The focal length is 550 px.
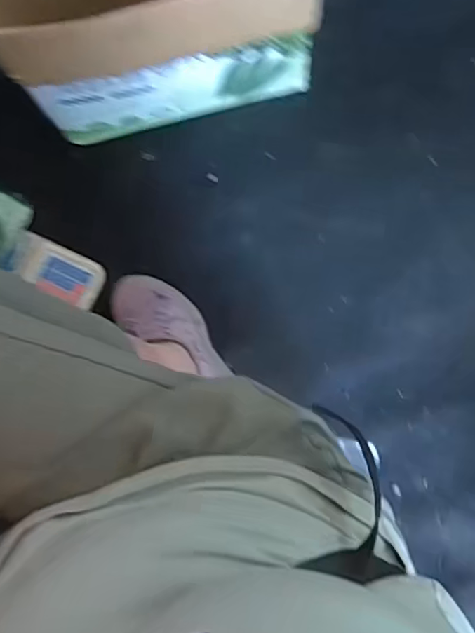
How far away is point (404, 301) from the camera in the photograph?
0.747 meters

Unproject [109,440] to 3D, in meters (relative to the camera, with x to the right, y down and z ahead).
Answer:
(-0.078, 0.076, 0.345)

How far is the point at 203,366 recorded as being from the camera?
647mm

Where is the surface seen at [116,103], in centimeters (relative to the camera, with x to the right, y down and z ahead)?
(-15.2, -27.0, 69.2)

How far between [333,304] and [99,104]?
40.2 centimetres

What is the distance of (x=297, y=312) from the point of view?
2.507 feet

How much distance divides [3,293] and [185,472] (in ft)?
0.687

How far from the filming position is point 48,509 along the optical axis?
339mm

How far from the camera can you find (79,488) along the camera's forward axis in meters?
0.341

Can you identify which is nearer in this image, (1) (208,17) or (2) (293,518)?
(2) (293,518)

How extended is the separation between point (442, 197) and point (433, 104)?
0.450 feet

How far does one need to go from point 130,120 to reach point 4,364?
0.490m

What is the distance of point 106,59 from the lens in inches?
23.95

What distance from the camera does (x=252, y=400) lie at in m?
0.382

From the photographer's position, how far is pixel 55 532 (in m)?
0.321

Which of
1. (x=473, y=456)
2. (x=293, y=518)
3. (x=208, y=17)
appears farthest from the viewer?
(x=473, y=456)

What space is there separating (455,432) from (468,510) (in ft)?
0.336

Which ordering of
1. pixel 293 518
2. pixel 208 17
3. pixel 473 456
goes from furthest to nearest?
pixel 473 456 → pixel 208 17 → pixel 293 518

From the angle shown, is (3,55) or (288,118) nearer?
(3,55)

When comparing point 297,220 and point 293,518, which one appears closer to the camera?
point 293,518

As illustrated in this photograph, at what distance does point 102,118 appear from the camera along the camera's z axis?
71.5cm

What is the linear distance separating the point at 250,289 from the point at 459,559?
1.474 ft

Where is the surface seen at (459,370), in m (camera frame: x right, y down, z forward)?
(0.300, 0.072, 0.725)
